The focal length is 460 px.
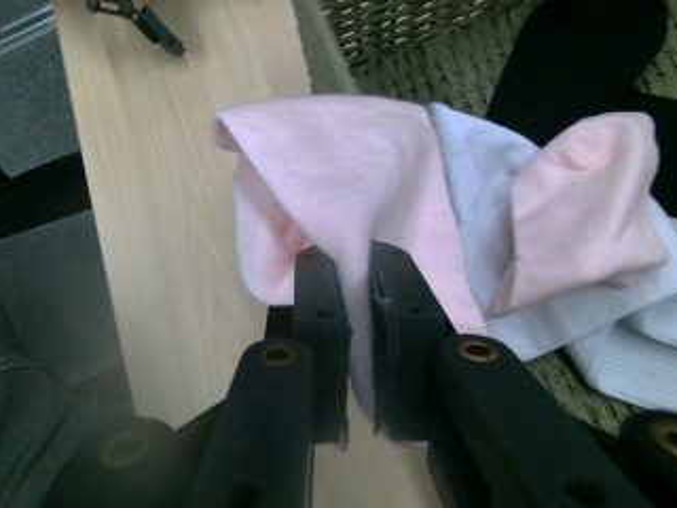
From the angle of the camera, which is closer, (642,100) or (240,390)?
(240,390)

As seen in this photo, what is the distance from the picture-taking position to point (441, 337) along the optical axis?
7.9 centimetres

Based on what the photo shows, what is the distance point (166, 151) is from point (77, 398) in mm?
247

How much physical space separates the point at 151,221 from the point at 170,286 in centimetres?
5.1

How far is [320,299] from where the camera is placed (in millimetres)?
85

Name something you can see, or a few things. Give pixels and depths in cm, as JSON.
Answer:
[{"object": "pink sock", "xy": [358, 180], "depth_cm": 12.5}, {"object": "white sock", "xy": [665, 327], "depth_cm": 24.4}, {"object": "black sock", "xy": [591, 64], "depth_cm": 28.9}, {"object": "counter", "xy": [168, 180], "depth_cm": 32.3}, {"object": "woven basket", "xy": [411, 32], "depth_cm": 30.8}]

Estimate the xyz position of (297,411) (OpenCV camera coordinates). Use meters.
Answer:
(-0.005, 0.020, 0.059)

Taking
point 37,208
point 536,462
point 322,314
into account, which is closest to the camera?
point 536,462

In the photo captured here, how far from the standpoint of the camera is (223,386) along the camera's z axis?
0.928ft

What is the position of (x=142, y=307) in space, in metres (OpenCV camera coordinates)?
(-0.132, 0.036, 0.301)

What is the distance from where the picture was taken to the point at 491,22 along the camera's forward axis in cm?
32.0

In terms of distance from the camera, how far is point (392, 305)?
0.083m

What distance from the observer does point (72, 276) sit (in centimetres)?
40.5

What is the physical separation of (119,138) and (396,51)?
0.698 feet

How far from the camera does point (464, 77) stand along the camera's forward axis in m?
0.312

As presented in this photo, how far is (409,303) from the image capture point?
0.273 feet

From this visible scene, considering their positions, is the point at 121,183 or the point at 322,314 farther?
the point at 121,183
